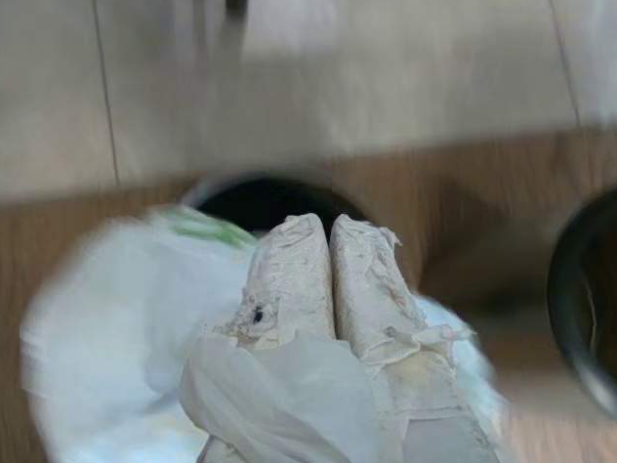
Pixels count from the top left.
From where this photo was taken, how far away is pixel (15, 7) (cm)? No need to be exact.
Answer: 82
Let me know the depth of pixel (194, 147). Answer in cm. No need to be exact.
Answer: 81
Could you check which is nearer to the camera, pixel (89, 130) or pixel (543, 0)?
Answer: pixel (89, 130)
How far is pixel (536, 244) from pixel (543, 0) (cm)? No need to be exact.
Answer: 51
In terms of depth, which comes first from the camera: pixel (126, 112) or pixel (536, 244)?
Answer: pixel (536, 244)
Depth estimate for pixel (73, 131), please. Answer in cm. No need to be exact.
Answer: 80
